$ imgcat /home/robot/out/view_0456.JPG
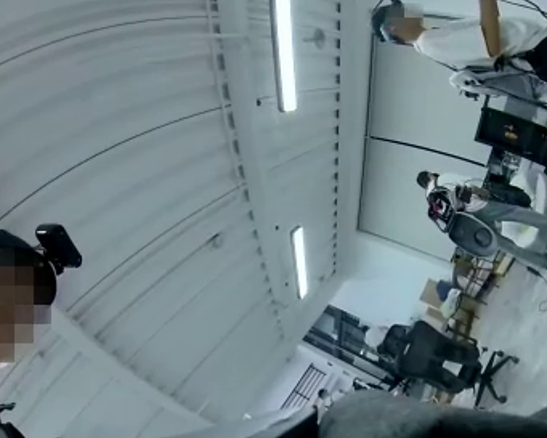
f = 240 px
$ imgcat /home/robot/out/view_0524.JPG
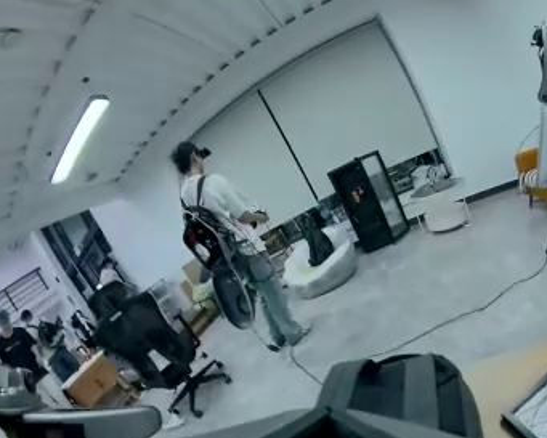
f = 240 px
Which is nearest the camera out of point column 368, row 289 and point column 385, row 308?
point column 385, row 308
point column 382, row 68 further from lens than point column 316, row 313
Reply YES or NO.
YES
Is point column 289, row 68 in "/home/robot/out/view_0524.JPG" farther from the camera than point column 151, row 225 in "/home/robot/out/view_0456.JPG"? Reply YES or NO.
YES
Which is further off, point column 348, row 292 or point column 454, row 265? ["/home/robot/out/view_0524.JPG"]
point column 348, row 292
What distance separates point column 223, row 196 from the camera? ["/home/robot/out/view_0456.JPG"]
approximately 2.33 m
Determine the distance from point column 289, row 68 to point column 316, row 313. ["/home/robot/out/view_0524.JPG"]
approximately 2.96 m
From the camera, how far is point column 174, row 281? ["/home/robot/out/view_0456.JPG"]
approximately 2.07 m
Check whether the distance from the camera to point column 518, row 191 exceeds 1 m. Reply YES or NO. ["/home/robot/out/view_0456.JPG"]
YES
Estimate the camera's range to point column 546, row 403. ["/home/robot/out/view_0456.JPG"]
approximately 0.56 m
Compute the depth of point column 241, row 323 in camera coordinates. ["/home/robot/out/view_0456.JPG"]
approximately 2.88 m
